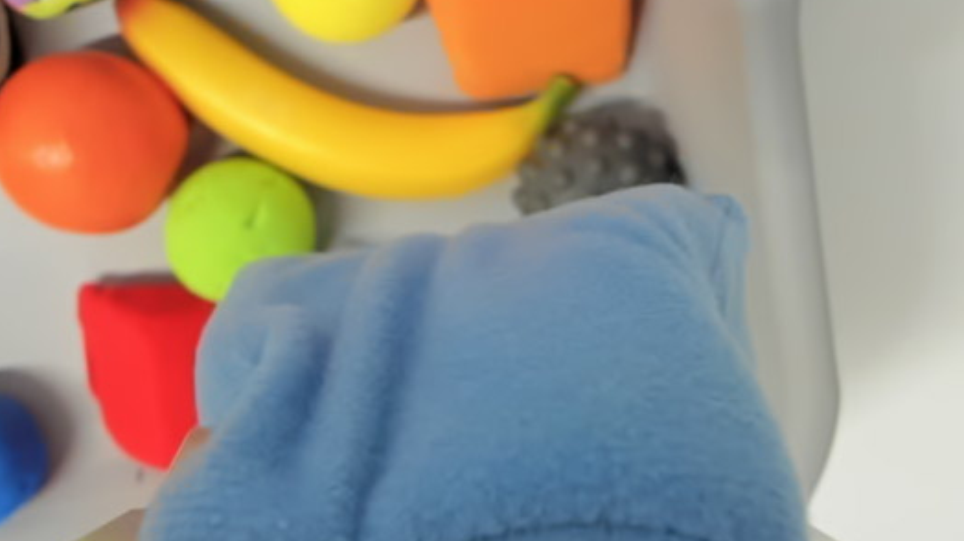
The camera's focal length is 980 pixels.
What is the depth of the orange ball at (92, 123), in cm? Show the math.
Actual span: about 6.6 cm
Edge pixels: (44, 221), (124, 59)
Span in pixels = sqrt((124 - 44)^2 + (221 - 59)^2) = 181 px
Depth = focal length * actual span / span in pixels = 980 * 6.6 / 181 = 35.7 cm
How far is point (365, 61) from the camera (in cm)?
39.9
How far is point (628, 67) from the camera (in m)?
0.388
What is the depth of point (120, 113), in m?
0.355
